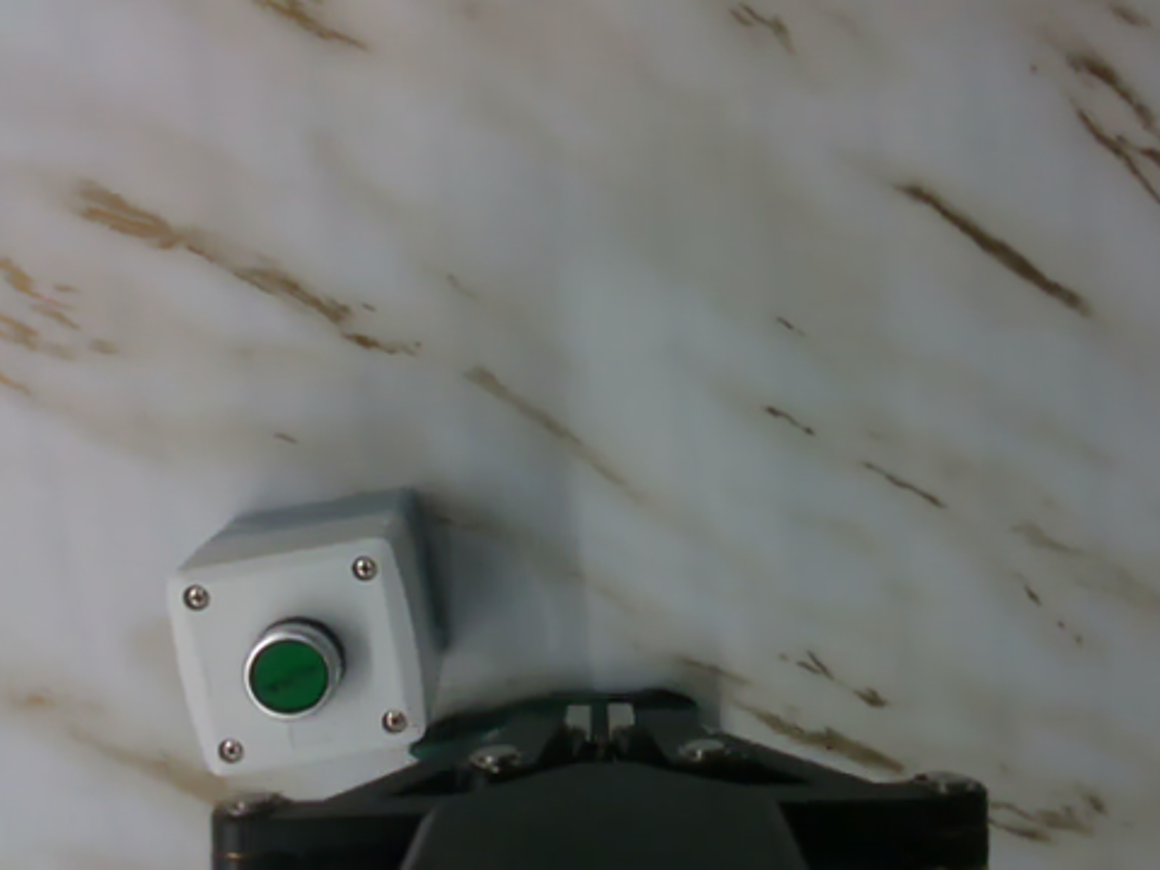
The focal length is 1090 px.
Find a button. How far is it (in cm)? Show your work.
Pixel: (293, 668)
Endpoints: (256, 706), (328, 634)
Apparent span = sqrt((328 - 256)**2 + (706 - 634)**2) = 102 px
True span ~ 2.9 cm
Depth = focal length * true span / apparent span = 1090 * 2.9 / 102 = 31.0 cm
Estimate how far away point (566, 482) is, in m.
0.402
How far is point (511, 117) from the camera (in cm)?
38.1
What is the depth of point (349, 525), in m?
0.351
